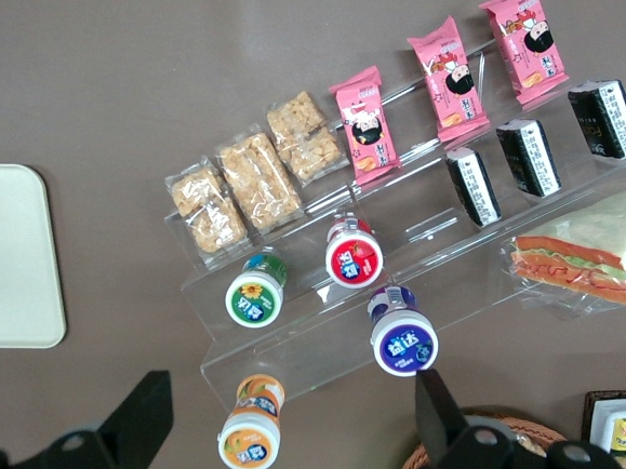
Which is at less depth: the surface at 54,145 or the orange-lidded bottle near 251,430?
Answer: the orange-lidded bottle near 251,430
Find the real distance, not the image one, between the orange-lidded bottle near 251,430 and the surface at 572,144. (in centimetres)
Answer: 50 cm
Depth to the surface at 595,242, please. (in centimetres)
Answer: 32 cm
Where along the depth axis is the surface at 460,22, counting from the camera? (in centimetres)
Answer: 50 cm
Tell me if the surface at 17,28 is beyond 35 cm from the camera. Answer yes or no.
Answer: yes
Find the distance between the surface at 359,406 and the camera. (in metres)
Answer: 0.63 m
